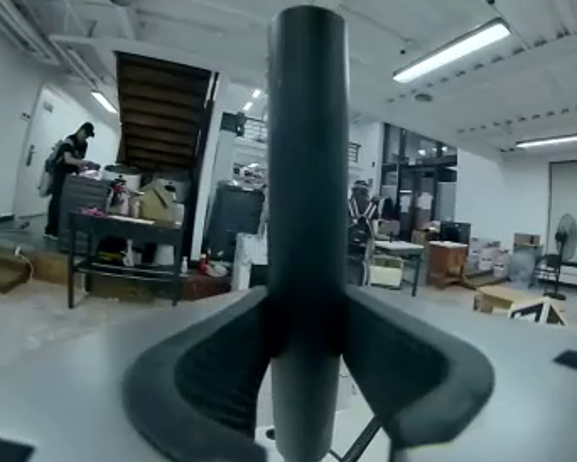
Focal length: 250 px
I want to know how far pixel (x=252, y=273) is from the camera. Looks like 2.42 m.
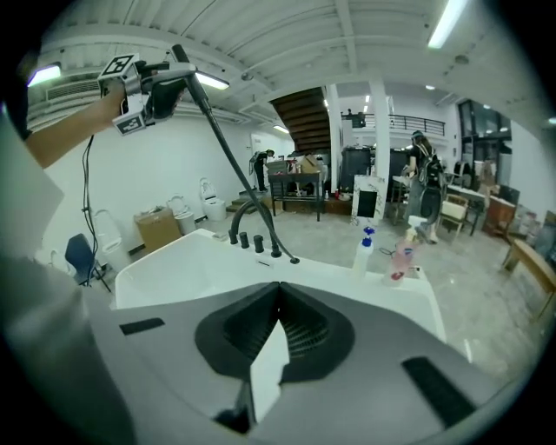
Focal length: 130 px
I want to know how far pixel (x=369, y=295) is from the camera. Looks like 0.39 m.
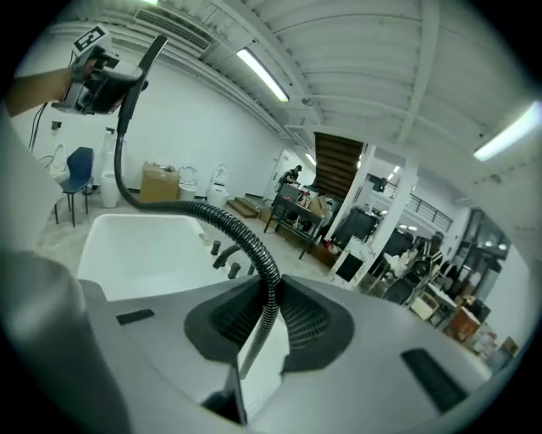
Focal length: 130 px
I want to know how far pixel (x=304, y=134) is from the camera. Looks like 3.46 m.
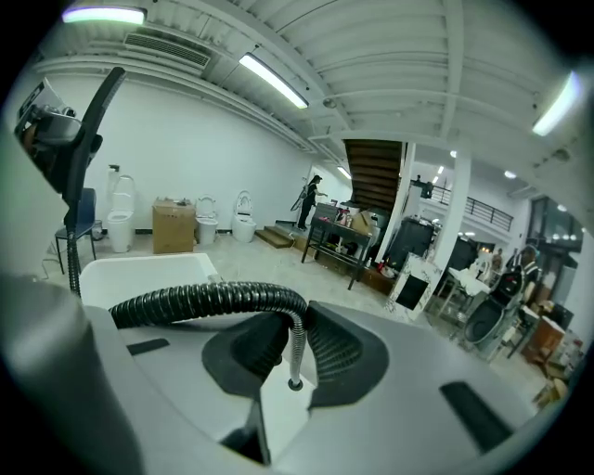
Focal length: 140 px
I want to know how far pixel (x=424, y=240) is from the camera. Looks like 1.79 m.
